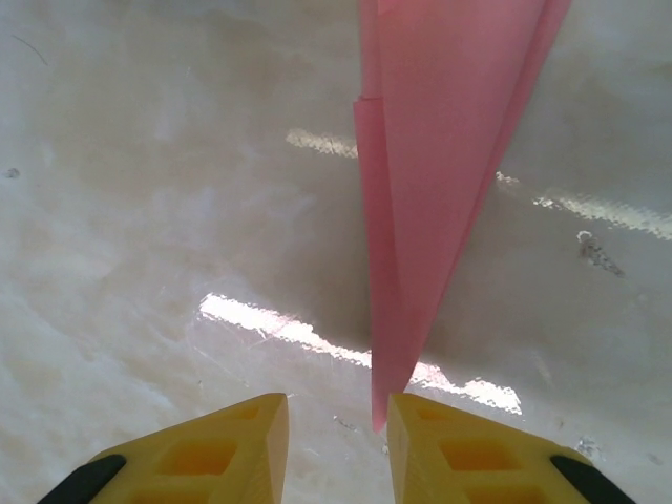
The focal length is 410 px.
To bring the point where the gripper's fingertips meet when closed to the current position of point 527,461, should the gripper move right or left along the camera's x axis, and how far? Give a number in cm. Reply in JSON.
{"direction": "right", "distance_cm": 2.8}

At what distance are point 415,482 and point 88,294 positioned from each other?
12.2 centimetres

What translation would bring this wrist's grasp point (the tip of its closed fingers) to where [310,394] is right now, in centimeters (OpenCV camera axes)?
(-0.9, 0.7, 3.4)

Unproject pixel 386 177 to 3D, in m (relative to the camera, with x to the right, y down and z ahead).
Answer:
(0.013, -0.020, 0.107)

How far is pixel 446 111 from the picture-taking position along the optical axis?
0.100m

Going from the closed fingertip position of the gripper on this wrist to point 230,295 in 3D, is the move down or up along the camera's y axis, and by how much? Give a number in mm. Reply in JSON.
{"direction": "up", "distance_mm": 23}

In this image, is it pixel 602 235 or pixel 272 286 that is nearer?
pixel 602 235

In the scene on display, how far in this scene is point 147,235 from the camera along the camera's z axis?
5.02 inches

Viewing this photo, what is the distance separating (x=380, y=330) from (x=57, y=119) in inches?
4.61

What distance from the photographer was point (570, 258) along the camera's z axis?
4.05 inches

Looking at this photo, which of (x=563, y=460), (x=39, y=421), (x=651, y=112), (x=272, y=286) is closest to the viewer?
(x=563, y=460)

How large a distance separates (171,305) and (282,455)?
0.066 meters

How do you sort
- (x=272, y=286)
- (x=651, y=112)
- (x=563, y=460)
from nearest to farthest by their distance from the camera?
(x=563, y=460)
(x=651, y=112)
(x=272, y=286)

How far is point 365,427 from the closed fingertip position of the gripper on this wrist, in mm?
38

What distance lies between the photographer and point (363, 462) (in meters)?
0.129

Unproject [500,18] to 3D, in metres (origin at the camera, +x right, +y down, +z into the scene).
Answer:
(0.037, -0.054, 0.093)

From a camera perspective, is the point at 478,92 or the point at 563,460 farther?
the point at 478,92

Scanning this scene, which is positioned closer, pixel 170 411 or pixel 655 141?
pixel 655 141

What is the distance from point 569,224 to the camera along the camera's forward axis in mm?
101

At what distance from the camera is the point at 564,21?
0.092 metres

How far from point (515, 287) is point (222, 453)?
0.080 meters

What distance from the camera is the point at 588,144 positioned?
3.80 inches

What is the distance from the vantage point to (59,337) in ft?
0.474

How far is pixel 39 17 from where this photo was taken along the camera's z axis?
119 millimetres

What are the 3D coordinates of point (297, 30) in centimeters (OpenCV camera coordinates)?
(-1.0, -5.8, 10.5)

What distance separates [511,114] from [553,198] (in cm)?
2.3

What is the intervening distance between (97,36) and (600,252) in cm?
14.8
